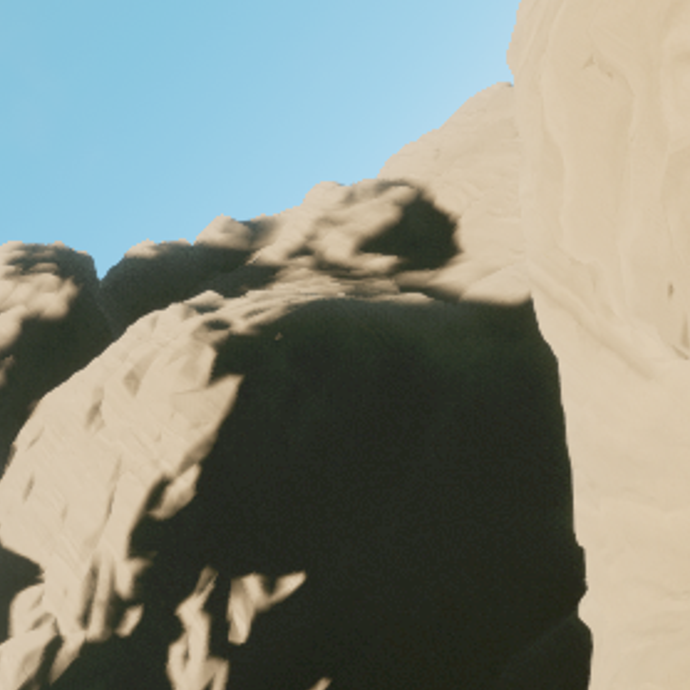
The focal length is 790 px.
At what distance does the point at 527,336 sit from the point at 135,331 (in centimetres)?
3280

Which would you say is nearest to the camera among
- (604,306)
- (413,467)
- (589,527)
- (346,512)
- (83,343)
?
(604,306)

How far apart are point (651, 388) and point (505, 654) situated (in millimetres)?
29465

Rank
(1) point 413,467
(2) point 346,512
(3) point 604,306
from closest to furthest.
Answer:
(3) point 604,306, (2) point 346,512, (1) point 413,467

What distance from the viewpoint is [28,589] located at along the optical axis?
169 ft

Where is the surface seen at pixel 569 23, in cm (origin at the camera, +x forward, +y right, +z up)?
(2147, 537, 809)

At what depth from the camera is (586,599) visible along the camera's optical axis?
3736 cm

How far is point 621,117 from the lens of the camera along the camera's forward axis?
21204mm

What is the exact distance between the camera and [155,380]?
5569 centimetres

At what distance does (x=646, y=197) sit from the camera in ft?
67.1

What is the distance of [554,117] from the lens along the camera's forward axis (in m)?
23.6

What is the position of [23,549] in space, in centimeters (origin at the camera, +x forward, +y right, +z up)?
(5445, -2362, -1501)

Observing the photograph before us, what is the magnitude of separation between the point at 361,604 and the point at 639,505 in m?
26.7

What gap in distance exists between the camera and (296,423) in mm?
56888

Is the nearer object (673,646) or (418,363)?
(673,646)

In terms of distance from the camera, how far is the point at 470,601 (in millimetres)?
51886

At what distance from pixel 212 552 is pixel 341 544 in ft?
27.3

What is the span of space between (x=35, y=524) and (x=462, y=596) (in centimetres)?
2981

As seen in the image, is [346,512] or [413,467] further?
[413,467]

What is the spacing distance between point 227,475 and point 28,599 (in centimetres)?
1614

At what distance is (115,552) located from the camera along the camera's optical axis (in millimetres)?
49097

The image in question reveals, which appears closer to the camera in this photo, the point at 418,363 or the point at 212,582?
the point at 212,582

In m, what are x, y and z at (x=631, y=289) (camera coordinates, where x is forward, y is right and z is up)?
(22.26, 7.07, 1.42)
